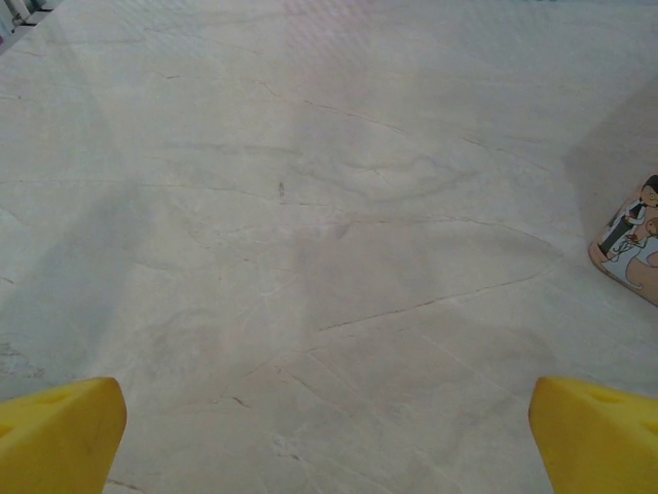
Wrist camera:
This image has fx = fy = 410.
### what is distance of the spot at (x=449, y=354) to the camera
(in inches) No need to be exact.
about 6 inches

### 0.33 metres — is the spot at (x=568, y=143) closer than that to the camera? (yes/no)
yes

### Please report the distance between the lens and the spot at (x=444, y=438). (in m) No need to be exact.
about 0.14 metres

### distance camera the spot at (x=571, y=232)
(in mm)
about 195 millimetres

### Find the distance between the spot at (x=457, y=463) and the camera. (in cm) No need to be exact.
about 13 centimetres

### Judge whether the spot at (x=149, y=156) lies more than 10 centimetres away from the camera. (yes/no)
yes

